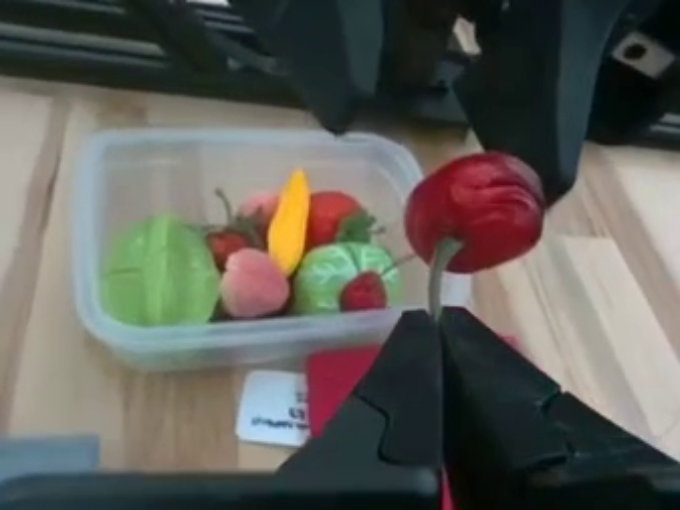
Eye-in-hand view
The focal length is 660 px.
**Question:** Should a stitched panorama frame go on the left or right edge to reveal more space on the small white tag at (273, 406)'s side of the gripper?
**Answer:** left

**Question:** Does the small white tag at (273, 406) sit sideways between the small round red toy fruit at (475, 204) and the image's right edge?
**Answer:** no

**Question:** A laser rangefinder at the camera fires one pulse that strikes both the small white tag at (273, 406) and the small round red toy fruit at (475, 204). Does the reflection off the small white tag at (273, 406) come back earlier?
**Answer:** no

